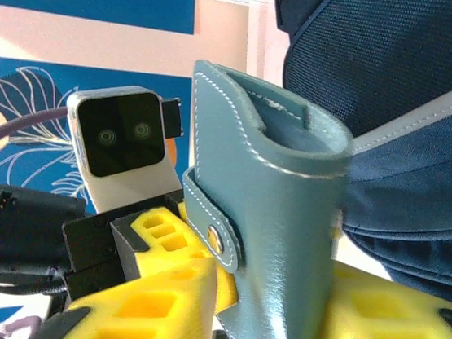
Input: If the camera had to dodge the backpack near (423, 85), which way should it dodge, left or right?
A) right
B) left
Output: B
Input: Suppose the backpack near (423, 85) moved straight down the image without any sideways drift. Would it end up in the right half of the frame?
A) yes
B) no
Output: A
